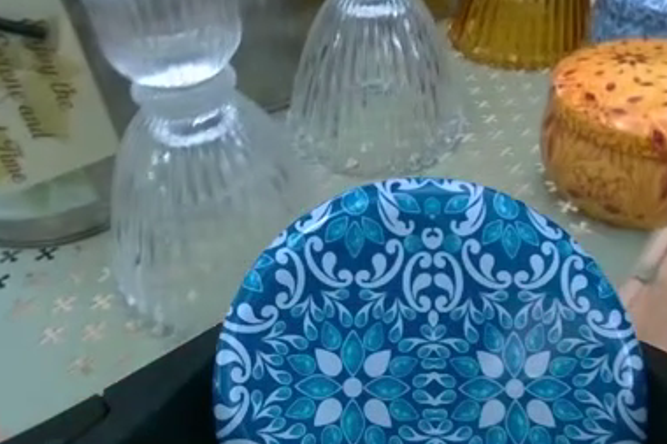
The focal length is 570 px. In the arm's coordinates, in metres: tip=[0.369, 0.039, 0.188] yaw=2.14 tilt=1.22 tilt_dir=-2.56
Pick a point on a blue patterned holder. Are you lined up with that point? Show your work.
Blue patterned holder: at (430, 369)
Where the gripper would land, going straight down: (412, 353)
Error right in the picture ≈ 0.001 m
Error up in the picture ≈ -0.019 m
Picture right, in the arm's axes = (cos(yaw), sin(yaw)) = (cos(2.14), sin(2.14)) = (-0.539, 0.842)
Picture up, in the arm's axes = (-sin(yaw), cos(yaw)) = (-0.842, -0.539)
Move = error right × picture right + error up × picture up = 0.001 × (-0.539, 0.842) + (-0.019) × (-0.842, -0.539) = (0.015, 0.011) m
Target = tip + move = (0.369, 0.039) + (0.015, 0.011) = (0.384, 0.050) m
Length of the move = √(0.015² + 0.011²) = 0.019 m
Lined up (within 0.02 m)? 0.019 < 0.02, so yes
